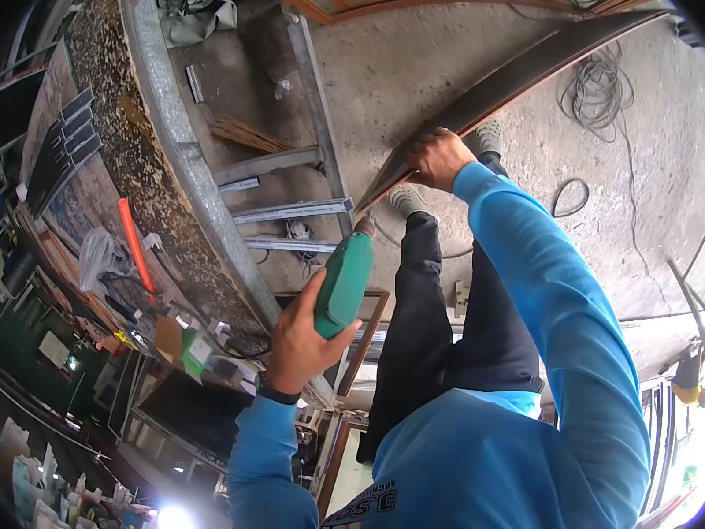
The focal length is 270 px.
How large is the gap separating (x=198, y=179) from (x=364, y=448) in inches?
24.67

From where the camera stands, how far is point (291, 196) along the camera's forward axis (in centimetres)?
121.1

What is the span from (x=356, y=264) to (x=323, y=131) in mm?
619

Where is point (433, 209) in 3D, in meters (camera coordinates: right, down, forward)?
(0.325, -0.223, 1.048)

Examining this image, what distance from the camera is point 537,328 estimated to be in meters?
0.272

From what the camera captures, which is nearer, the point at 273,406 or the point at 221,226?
the point at 273,406

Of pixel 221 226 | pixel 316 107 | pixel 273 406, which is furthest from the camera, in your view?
pixel 316 107

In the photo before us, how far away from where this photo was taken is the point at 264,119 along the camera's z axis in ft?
3.181

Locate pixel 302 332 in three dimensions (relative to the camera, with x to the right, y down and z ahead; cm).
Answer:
(-6.4, 8.7, 33.9)

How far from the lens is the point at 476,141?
0.774 meters

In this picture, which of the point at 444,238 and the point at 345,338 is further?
the point at 444,238

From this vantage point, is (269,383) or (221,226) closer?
(269,383)

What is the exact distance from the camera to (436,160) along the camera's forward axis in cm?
39.1

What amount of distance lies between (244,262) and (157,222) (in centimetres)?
17.4

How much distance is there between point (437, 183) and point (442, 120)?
605mm

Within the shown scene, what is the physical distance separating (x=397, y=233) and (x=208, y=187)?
0.960 m

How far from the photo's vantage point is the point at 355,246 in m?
0.400

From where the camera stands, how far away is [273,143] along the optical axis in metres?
1.024

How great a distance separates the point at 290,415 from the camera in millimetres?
339

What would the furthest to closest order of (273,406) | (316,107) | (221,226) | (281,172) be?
(281,172), (316,107), (221,226), (273,406)

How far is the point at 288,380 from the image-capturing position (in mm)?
327

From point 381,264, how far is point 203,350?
949 mm

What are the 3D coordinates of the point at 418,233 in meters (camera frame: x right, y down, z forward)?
(0.232, -0.108, 0.929)
